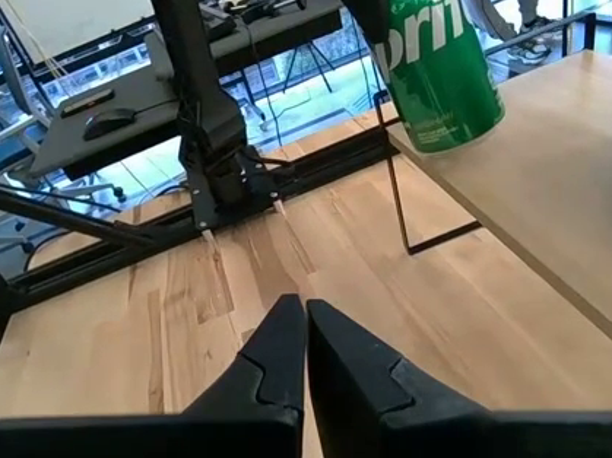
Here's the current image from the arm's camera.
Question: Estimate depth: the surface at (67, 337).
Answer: 56.1 cm

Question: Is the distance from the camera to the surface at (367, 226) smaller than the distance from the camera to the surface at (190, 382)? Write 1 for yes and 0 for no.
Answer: 0

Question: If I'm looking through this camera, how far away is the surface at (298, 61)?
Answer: 339.4 cm

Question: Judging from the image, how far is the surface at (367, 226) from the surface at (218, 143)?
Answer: 21.2 cm

